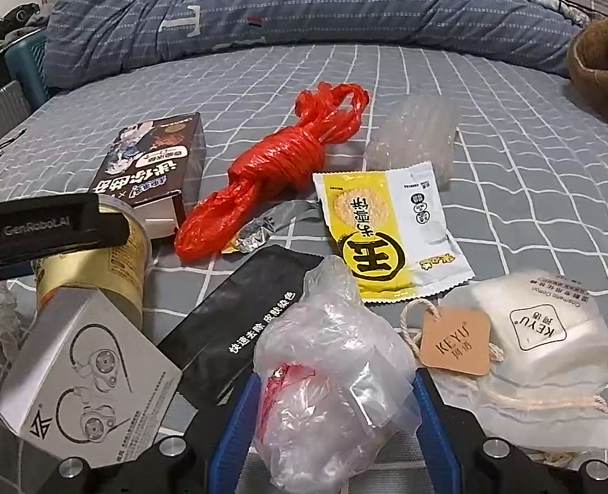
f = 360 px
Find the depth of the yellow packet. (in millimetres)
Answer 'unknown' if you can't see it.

234 millimeters.

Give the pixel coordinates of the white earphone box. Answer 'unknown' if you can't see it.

(90, 377)

